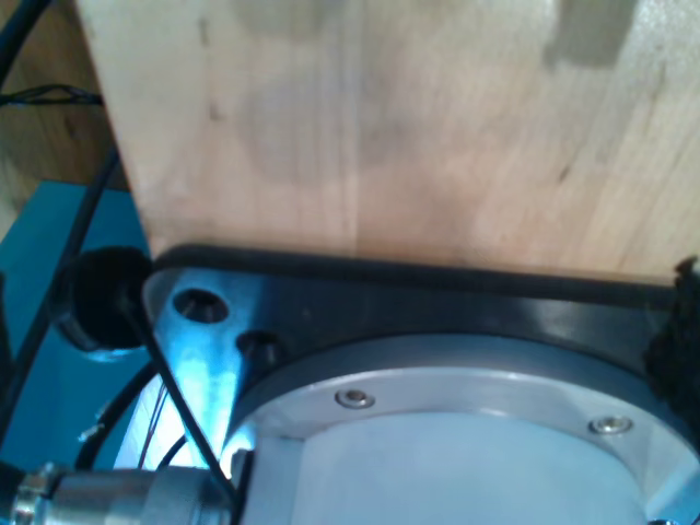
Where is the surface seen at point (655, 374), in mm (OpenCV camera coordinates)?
(64, 22, 140)

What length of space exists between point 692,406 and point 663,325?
1.6 cm

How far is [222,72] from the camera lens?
107 mm

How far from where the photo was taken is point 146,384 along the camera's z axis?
0.797 feet

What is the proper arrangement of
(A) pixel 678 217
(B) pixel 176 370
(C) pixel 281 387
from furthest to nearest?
1. (B) pixel 176 370
2. (C) pixel 281 387
3. (A) pixel 678 217

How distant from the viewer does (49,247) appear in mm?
1268

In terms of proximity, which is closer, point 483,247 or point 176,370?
point 483,247

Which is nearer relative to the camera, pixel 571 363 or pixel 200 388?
pixel 571 363

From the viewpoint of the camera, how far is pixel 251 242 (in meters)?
0.14

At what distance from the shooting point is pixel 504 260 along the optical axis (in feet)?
0.43

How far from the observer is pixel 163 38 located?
0.10 metres

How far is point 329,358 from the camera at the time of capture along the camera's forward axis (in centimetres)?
13.7

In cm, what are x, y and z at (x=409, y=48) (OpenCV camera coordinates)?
(0.9, -3.3, 10.0)

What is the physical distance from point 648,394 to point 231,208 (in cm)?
9.2

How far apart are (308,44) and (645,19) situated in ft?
0.16

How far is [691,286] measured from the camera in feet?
0.43

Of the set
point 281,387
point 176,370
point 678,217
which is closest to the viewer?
point 678,217

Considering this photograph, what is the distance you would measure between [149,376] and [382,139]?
164 millimetres

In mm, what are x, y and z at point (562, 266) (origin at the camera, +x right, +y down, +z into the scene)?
(42, 0, 131)

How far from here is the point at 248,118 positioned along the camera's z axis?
0.11m

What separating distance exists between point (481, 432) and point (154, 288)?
74mm

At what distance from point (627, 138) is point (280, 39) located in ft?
0.19

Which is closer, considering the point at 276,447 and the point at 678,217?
the point at 678,217
